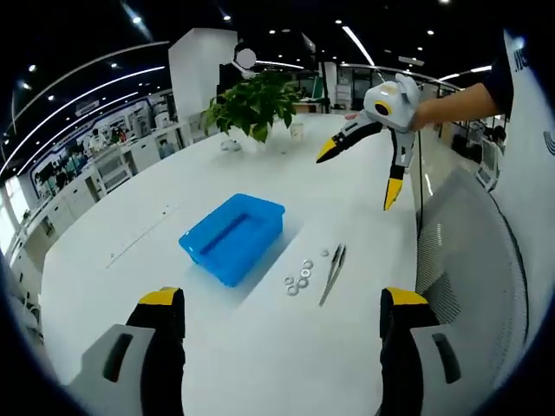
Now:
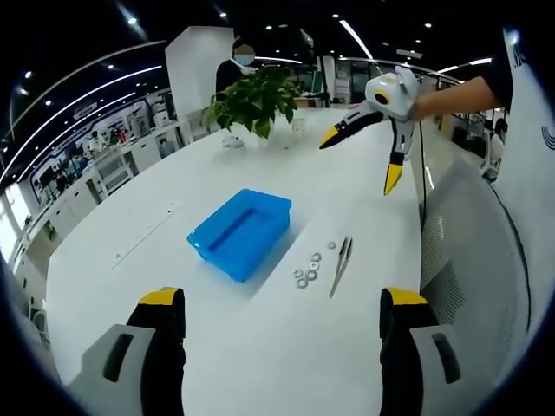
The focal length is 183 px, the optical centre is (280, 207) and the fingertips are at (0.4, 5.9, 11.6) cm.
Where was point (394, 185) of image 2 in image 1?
[393, 199]
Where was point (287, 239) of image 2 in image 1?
[279, 245]
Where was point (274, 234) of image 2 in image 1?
[266, 239]
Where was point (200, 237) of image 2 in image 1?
[192, 240]
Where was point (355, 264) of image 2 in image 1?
[347, 272]
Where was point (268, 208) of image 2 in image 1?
[261, 213]
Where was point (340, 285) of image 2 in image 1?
[331, 293]
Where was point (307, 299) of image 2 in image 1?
[298, 306]
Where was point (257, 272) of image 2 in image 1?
[247, 278]
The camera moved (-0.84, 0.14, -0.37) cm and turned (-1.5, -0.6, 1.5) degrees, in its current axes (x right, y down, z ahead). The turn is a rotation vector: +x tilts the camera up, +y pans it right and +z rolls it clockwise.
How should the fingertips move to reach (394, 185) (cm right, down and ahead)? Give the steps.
Same point in image 1: (393, 199)
Lens distortion: too large to triangulate
Depth ≈ 23.9 cm
Right of the camera ≈ 17.3 cm
Down from the camera ≈ -3.5 cm
Offset = (right, down, depth) − fingertips = (17.3, -3.5, 23.9) − (0.4, 5.9, 11.6) = (16.9, -9.4, 12.3) cm
Between the fingers? no
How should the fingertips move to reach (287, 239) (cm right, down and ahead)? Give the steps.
Same point in image 1: (279, 245)
Lens distortion: small
With the camera's turn undone = (279, 245) rotated by (1.5, 0.6, -1.5) degrees = (282, 240)
Disparity in x = 282 − 287 = -5 px, too small to triangulate
Depth ≈ 32.8 cm
Right of the camera = (x − centre x) × depth ÷ focal length = (287 − 280) × 32.8 ÷ 183 = 1.3 cm
Down from the camera = (y − centre y) × depth ÷ focal length = (239 − 207) × 32.8 ÷ 183 = 5.7 cm
Offset = (right, down, depth) − fingertips = (1.3, 5.7, 32.8) − (0.4, 5.9, 11.6) = (0.9, -0.2, 21.2) cm
Between the fingers? no
